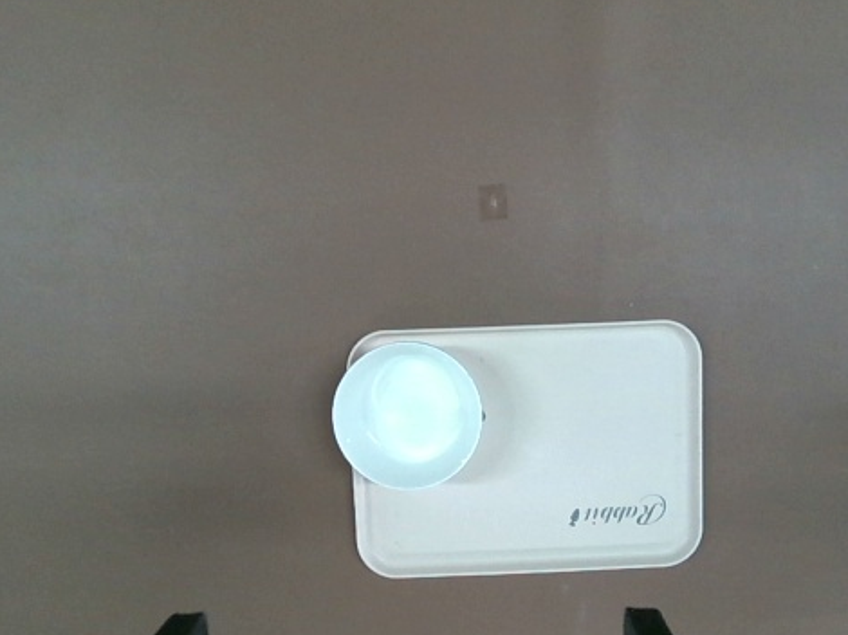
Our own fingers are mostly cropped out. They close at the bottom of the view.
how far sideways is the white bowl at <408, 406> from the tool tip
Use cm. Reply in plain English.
Measured left/right from the fingertips, the white bowl at <408, 406> sits 3.7 centimeters left.
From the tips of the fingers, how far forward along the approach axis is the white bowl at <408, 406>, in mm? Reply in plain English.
Projected onto the approach axis, the distance from the fingertips to the white bowl at <408, 406> comes to 430 millimeters.
